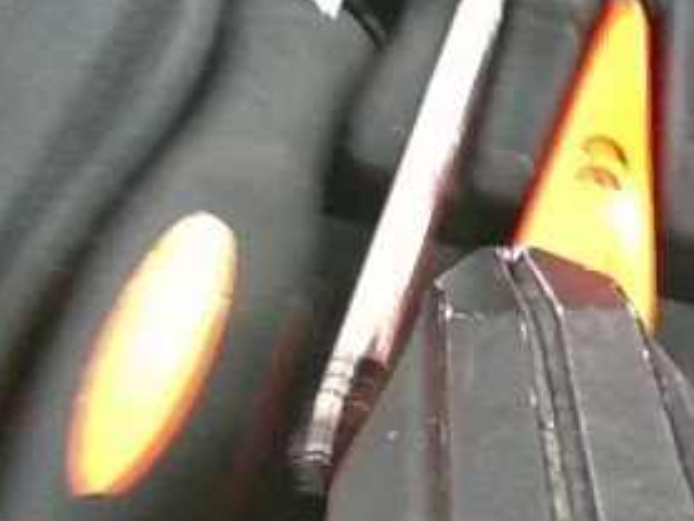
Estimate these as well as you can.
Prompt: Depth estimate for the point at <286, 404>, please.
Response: Its depth is about 11 cm.

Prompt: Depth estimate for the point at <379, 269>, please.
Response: Its depth is about 11 cm.

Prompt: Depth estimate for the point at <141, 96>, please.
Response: Its depth is about 12 cm.

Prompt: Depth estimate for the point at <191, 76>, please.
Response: Its depth is about 13 cm.

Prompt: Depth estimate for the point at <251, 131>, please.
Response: Its depth is about 12 cm.

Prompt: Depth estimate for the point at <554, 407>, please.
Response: Its depth is about 7 cm.

